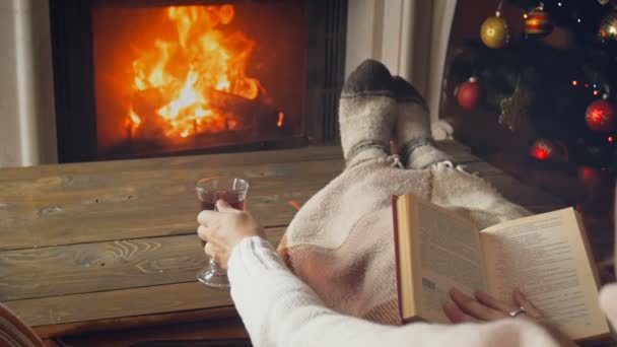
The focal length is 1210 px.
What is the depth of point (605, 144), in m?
2.295
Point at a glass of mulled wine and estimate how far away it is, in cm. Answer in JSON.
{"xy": [209, 203], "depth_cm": 159.5}
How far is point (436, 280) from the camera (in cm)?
139.3
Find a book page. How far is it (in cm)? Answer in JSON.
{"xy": [546, 269], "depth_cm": 147.6}
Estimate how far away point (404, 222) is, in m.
1.426
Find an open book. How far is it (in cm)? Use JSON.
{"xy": [496, 264], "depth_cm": 149.1}
